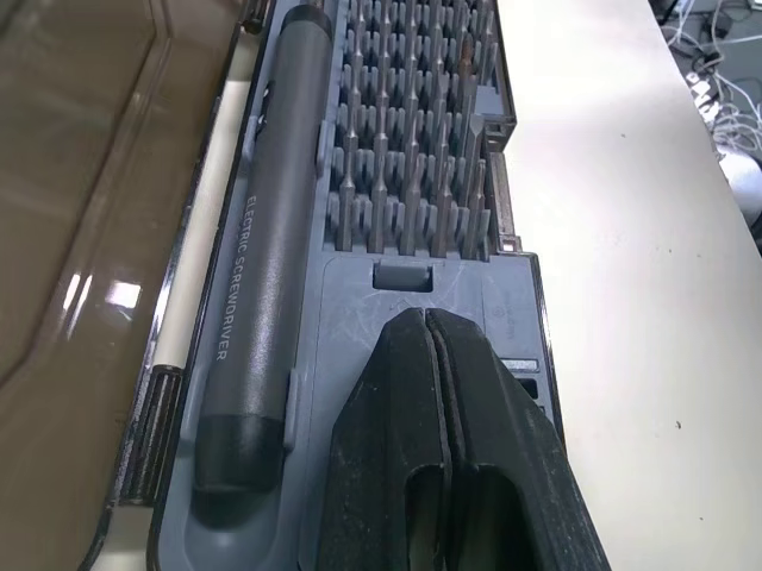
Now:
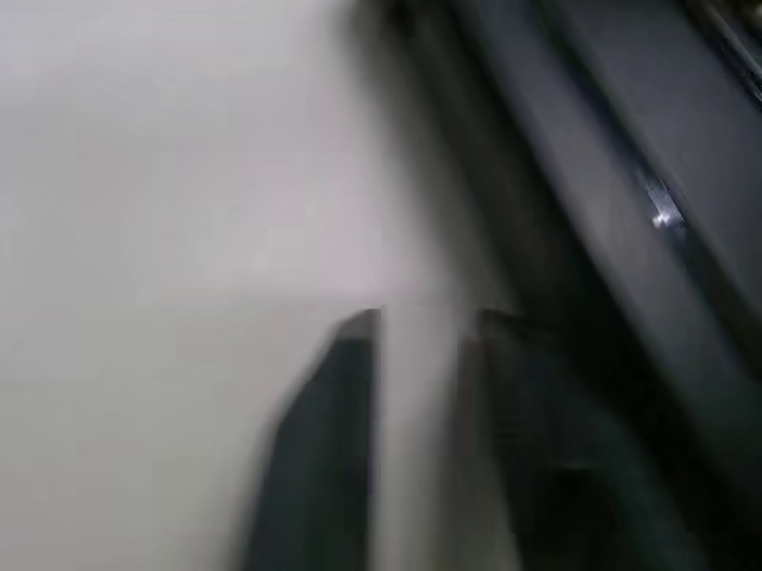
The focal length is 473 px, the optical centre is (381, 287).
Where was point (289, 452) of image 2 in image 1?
on the gripper
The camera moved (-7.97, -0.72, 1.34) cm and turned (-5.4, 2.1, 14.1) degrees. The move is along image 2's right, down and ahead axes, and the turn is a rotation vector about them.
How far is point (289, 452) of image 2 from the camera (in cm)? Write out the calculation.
Same point in image 1: it moves with the camera, so can't triangulate
Estimated depth ≈ 6.3 cm
